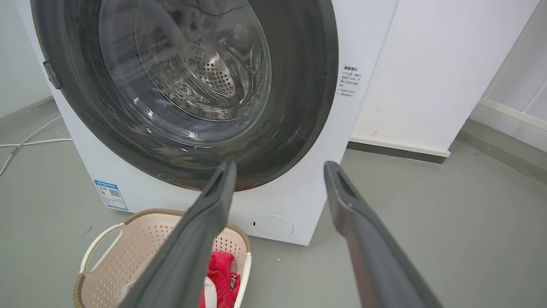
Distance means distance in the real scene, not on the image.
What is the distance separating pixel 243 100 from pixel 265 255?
431 millimetres

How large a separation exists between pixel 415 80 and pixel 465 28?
21.9 centimetres

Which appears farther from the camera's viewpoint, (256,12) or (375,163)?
(375,163)

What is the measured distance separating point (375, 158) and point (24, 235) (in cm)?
128.7

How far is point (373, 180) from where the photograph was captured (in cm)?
92.0

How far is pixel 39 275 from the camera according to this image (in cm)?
52.3

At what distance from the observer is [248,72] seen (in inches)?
16.06

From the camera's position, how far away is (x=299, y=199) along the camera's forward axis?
52.4cm

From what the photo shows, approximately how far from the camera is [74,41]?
364 millimetres

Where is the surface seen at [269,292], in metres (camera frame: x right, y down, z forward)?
(-0.010, 0.339, 0.548)

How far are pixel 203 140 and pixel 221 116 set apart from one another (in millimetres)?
62

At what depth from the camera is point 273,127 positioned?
38.7 cm

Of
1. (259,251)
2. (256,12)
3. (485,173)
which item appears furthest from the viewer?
(485,173)

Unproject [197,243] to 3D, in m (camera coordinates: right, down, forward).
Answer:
(-0.026, 0.031, 0.078)

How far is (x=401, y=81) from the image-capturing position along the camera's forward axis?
88.6cm

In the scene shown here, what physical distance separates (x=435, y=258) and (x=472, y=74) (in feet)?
2.270

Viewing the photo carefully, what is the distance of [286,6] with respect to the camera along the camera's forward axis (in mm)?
277

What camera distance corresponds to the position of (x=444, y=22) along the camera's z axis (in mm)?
741

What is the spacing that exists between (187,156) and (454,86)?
1.005 m

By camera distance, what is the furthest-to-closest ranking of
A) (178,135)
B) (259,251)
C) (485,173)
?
(485,173), (259,251), (178,135)

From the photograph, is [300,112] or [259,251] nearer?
[300,112]

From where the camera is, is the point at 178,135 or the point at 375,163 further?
the point at 375,163

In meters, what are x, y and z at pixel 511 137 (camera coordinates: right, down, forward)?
(1.246, -0.088, 1.116)
